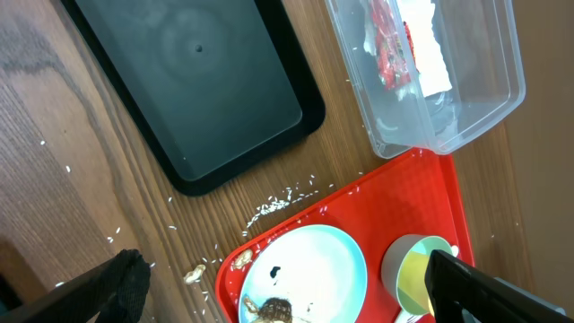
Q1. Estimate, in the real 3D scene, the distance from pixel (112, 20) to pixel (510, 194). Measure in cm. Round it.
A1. 71 cm

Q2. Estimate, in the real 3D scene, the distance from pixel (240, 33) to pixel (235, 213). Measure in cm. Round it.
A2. 21 cm

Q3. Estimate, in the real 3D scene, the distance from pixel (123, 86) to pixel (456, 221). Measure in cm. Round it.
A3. 54 cm

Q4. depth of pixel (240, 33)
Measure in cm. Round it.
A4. 33 cm

